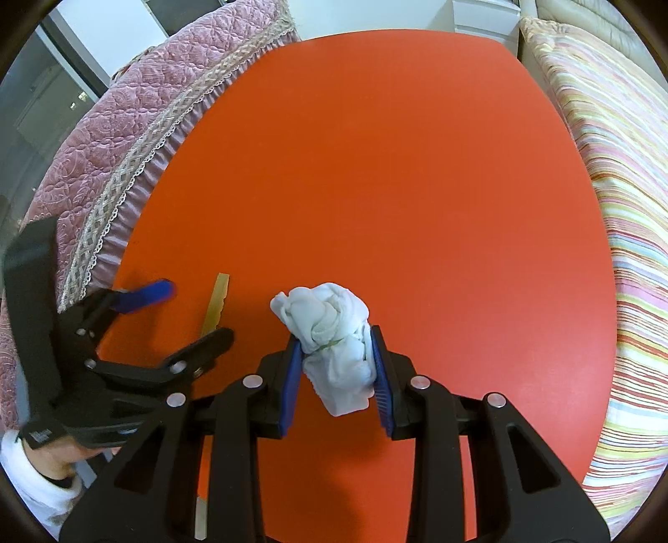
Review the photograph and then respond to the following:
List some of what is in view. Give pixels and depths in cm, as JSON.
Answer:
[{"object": "crumpled white tissue", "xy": [334, 342], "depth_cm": 10.6}]

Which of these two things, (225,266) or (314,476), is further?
(225,266)

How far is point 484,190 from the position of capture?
166 millimetres

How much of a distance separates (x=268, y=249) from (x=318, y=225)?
43mm

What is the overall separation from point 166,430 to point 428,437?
73 millimetres

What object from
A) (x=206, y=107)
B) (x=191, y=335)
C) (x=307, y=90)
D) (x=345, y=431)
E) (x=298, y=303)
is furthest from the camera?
(x=206, y=107)

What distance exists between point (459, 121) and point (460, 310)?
7.19 inches

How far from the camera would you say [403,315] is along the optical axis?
15.1cm

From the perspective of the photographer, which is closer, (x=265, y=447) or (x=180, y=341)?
(x=265, y=447)

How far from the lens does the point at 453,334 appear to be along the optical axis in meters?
0.139

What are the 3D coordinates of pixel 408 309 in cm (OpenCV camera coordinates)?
(4.6, 2.3, 15.2)

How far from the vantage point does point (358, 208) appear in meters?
0.187

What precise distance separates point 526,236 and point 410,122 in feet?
0.489

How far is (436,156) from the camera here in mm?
188

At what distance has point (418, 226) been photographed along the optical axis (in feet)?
0.556

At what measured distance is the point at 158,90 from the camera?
0.870ft

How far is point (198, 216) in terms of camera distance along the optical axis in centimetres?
23.7

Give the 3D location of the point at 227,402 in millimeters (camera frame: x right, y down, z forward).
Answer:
(-32, 40, 67)
